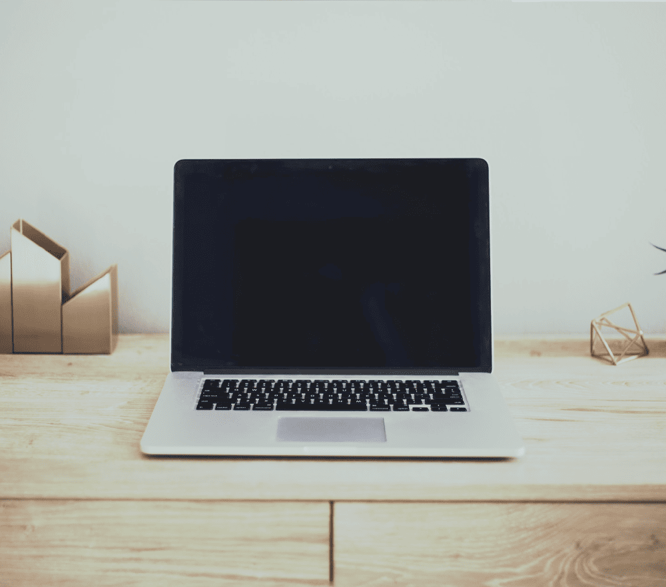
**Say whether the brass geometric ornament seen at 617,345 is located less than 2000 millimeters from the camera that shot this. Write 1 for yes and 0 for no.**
1

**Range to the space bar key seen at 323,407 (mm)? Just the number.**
695

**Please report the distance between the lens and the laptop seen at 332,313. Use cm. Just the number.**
77.7

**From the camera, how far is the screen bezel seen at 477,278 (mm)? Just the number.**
770

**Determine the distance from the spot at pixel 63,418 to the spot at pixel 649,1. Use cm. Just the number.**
85.3

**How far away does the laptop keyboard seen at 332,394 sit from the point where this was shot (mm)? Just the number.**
717

